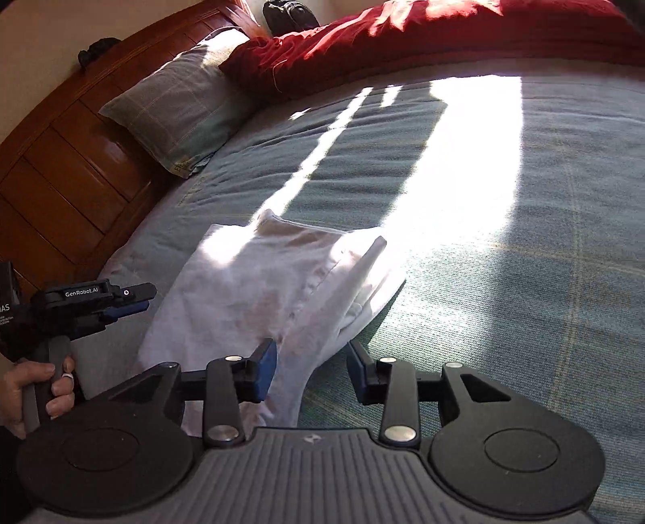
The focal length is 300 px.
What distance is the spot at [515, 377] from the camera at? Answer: 13.6 cm.
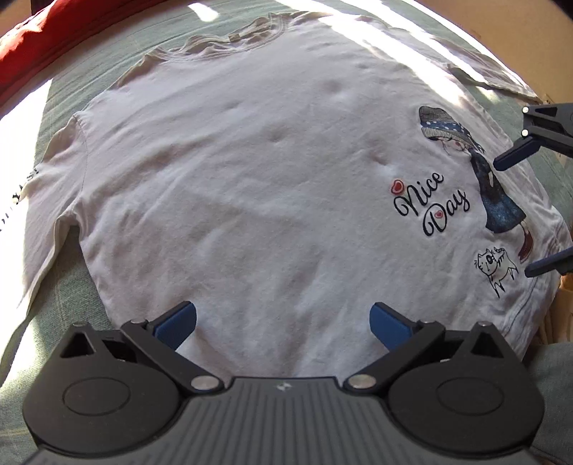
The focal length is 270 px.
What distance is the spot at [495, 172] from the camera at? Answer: 21.2 cm.
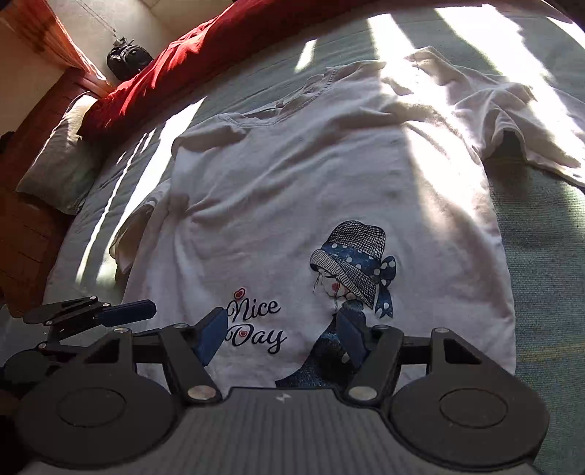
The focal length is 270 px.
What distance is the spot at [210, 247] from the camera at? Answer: 29.9 cm.
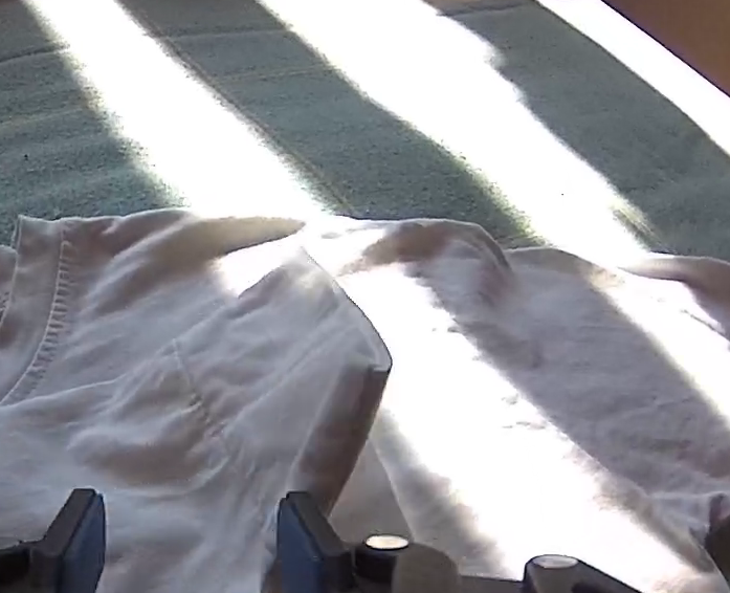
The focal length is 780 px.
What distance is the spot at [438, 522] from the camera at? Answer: 23.3 cm.
